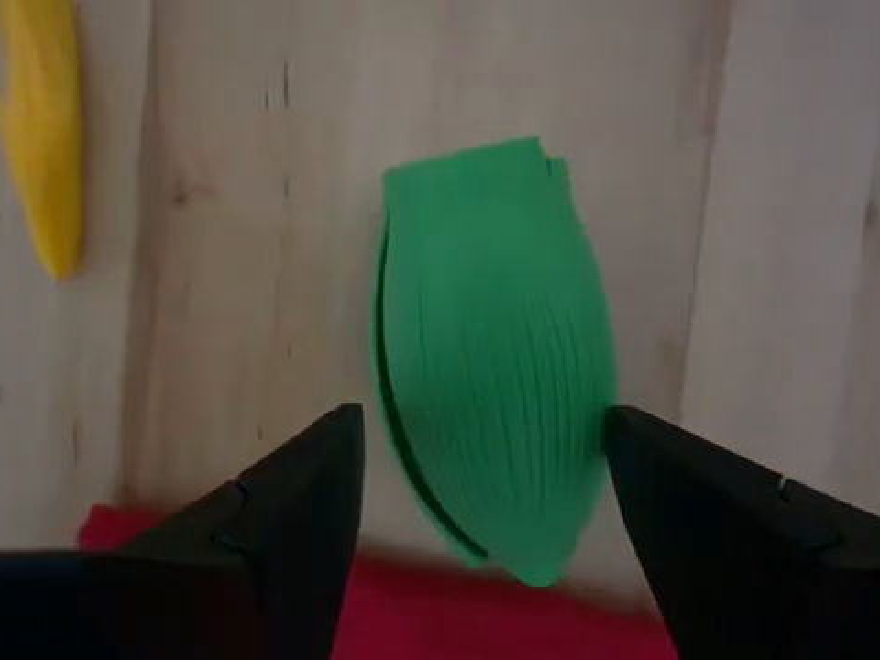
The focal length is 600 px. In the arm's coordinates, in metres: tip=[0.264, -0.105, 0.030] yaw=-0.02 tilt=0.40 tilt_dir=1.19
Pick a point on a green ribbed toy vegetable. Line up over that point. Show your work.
Green ribbed toy vegetable: at (492, 336)
Going straight down, the gripper lands at: (488, 439)
Gap right in the picture ≈ 0.001 m
Gap up in the picture ≈ 0.019 m
Picture right, in the arm's axes = (cos(yaw), sin(yaw)) = (cos(-0.02), sin(-0.02)) = (1.000, -0.020)
Picture up, in the arm's axes = (-sin(yaw), cos(yaw)) = (0.020, 1.000)
Move = gap right × picture right + gap up × picture up = 0.001 × (1.000, -0.020) + 0.019 × (0.020, 1.000) = (0.001, 0.019) m
Target = tip + move = (0.264, -0.105) + (0.001, 0.019) = (0.265, -0.086) m
Distance to move = √(0.001² + 0.019²) = 0.019 m
Lined up to begin with (within 0.02 m)? 0.019 < 0.02, so yes
